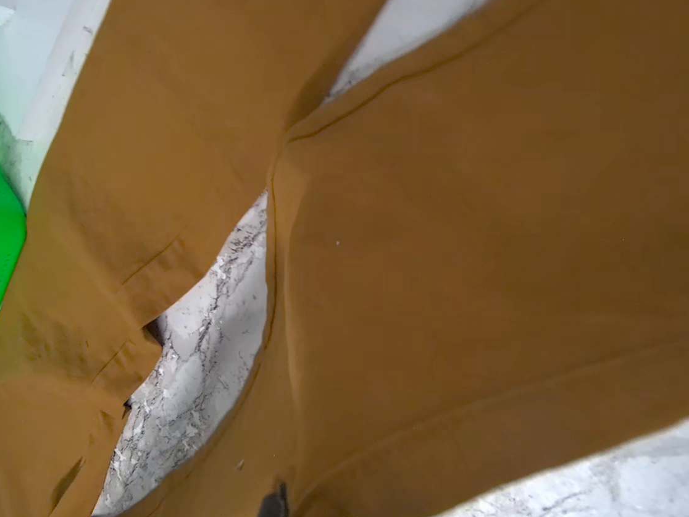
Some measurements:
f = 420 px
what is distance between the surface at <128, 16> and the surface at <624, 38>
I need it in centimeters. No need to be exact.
My estimate is 30cm.
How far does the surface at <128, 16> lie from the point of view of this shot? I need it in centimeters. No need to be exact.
The depth is 29cm.
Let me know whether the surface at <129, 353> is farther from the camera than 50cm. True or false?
false
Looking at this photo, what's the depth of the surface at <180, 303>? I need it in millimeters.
The camera is 312mm from the surface at <180, 303>.
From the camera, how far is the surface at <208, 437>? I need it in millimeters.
Around 314mm.
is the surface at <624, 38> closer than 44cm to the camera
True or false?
true
